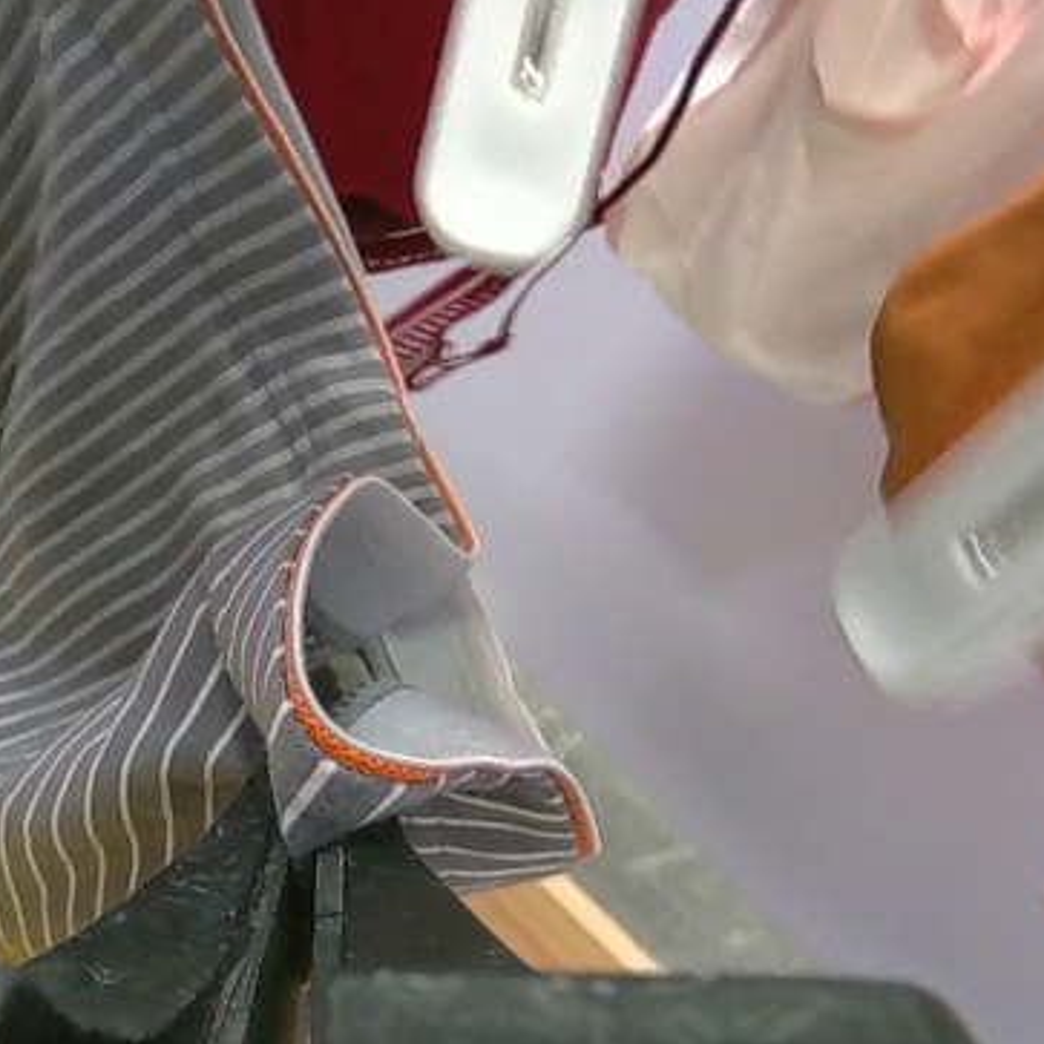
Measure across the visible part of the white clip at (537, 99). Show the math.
Actual span: about 1.6 cm
Edge pixels: (438, 75), (614, 118)
Span in the image = sqrt((614 - 438)^2 + (118 - 75)^2) = 181 px
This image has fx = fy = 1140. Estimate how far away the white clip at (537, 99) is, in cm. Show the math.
Depth = focal length * actual span / span in the image = 1140 * 1.6 / 181 = 10.1 cm
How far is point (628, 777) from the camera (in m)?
0.659
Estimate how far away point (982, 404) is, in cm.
38.6
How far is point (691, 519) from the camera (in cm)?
60.9
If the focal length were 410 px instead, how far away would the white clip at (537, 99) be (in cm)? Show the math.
Depth = focal length * actual span / span in the image = 410 * 1.6 / 181 = 3.6 cm
